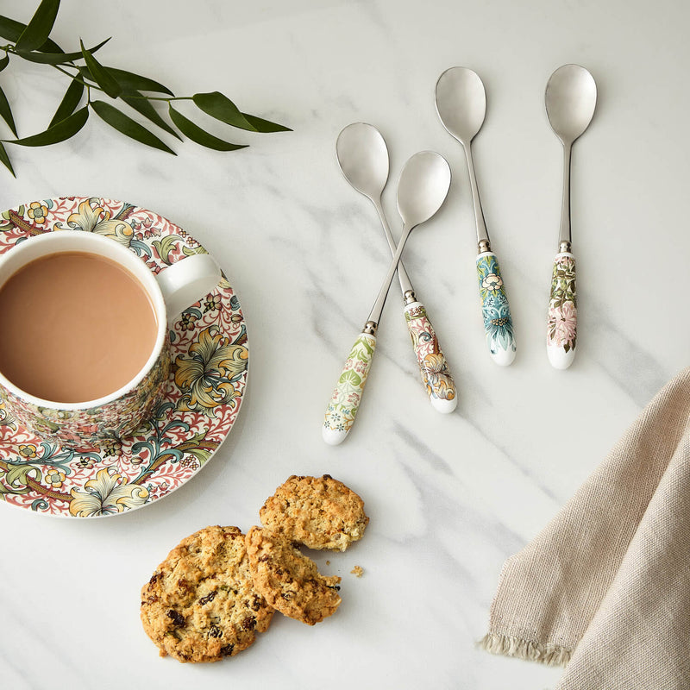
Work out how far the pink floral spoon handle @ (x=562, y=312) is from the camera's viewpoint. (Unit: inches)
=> 23.7 in
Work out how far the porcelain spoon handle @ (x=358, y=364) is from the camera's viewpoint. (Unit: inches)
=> 23.2 in
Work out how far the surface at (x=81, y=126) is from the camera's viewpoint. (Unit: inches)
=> 23.8 in
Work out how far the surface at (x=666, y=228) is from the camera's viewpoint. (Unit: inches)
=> 24.9 in
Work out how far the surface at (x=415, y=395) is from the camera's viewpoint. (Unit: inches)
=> 23.6 in
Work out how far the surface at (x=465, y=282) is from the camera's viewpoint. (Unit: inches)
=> 24.3 in
